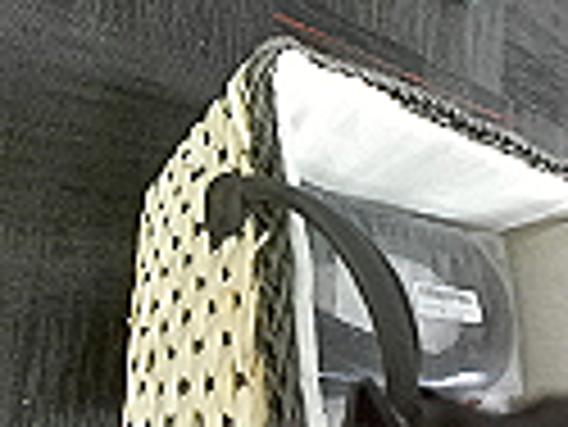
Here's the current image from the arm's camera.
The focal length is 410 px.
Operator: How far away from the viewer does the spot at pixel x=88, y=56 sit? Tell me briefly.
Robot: Roughly 46.9cm from the viewpoint.
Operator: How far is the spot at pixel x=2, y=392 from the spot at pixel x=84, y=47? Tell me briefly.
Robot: approx 36.6cm
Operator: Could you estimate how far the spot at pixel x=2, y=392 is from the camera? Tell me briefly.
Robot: Around 40.3cm.
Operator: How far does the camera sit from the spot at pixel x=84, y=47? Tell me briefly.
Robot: Maybe 46.7cm.
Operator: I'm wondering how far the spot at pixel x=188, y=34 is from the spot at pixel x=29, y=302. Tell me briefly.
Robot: Approximately 36.3cm.
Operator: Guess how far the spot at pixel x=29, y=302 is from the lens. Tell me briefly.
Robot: The spot at pixel x=29, y=302 sits about 42.0cm away.
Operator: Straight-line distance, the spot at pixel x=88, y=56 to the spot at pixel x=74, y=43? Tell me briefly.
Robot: Close to 1.8cm.
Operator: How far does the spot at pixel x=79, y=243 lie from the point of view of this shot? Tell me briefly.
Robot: 44.9cm from the camera.
